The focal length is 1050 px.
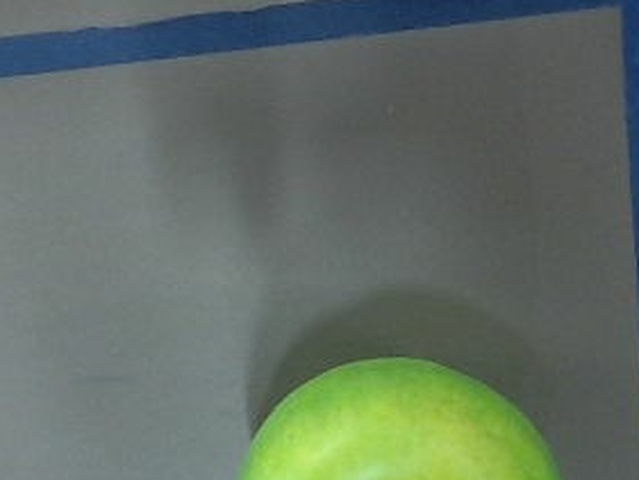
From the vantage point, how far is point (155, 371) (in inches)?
10.49

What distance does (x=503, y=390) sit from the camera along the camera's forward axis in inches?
10.36

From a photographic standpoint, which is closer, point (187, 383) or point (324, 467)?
point (324, 467)

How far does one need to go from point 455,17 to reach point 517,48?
17 mm

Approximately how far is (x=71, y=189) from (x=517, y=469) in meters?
0.124

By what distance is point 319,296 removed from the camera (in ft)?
0.855

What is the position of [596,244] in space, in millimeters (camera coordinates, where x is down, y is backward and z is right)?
(1, -255, 67)

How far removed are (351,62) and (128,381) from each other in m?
0.097

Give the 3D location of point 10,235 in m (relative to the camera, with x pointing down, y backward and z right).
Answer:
(-0.001, -0.261, -0.076)

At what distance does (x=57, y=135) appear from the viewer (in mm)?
255

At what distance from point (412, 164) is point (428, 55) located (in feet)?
0.086

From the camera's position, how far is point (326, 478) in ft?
0.702

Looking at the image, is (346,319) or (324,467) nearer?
(324,467)

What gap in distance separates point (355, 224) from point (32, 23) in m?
0.091

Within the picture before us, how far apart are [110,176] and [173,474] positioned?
0.078 meters

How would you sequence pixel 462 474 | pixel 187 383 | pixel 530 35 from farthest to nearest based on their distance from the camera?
pixel 187 383
pixel 530 35
pixel 462 474

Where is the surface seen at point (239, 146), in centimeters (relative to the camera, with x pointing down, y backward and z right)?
(-2.3, -25.4, -1.9)

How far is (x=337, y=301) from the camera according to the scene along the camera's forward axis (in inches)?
10.27

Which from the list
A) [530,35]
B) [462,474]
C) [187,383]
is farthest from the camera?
[187,383]

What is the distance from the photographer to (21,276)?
0.263m

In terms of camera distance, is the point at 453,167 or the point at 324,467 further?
the point at 453,167

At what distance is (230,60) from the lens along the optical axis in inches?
9.85

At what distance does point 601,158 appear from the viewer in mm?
251
